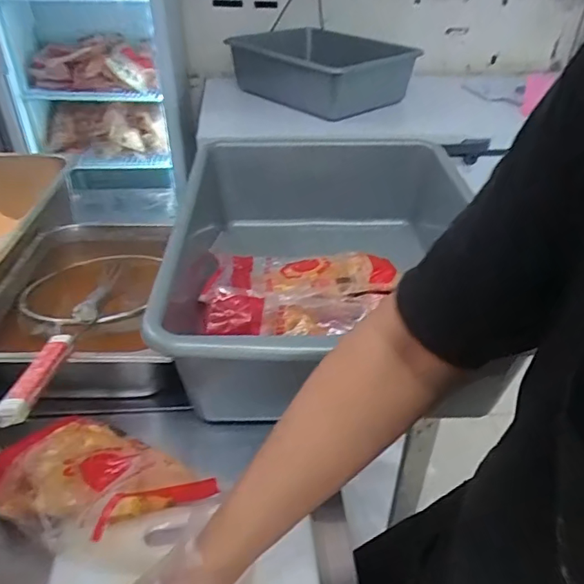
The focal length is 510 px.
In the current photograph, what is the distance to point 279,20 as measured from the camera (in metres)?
2.127

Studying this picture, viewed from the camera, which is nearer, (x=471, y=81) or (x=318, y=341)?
(x=318, y=341)

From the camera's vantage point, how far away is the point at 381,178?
3.575 ft

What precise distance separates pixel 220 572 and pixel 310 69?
4.961ft

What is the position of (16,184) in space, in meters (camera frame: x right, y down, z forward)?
(-0.545, -0.212, 1.003)

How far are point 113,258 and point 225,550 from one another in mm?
573

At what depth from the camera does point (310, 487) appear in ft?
1.232

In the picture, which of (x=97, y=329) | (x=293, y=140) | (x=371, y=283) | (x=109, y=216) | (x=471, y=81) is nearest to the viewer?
(x=97, y=329)

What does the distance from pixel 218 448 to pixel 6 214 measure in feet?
2.441

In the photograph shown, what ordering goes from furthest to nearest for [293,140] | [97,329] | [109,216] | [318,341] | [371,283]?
[293,140]
[109,216]
[371,283]
[97,329]
[318,341]

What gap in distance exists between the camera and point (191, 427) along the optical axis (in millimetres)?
626

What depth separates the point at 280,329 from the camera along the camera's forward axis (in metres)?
0.654

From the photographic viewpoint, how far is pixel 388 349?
365 mm

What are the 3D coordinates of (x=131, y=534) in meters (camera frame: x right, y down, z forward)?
(-0.156, 0.236, 0.495)

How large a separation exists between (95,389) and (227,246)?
451mm

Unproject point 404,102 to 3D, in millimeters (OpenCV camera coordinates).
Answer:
(402, -677, 1814)

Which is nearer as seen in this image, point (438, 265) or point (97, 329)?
point (438, 265)

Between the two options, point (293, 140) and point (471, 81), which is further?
point (471, 81)

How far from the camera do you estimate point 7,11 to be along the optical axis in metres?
1.546

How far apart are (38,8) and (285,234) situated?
1.179 metres

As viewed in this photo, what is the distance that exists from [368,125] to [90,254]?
1215mm

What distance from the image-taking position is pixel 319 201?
1075mm

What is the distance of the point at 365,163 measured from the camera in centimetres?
105.0
